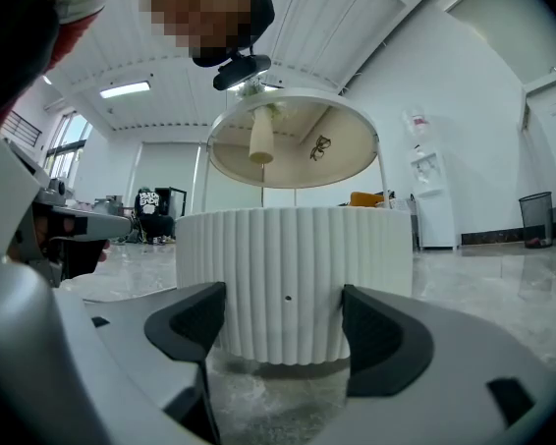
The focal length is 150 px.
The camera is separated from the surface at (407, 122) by 0.94 m.
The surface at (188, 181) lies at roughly 3.37 m from the camera.
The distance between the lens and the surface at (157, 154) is 3.15 m.
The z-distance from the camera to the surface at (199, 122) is 3.09 m.
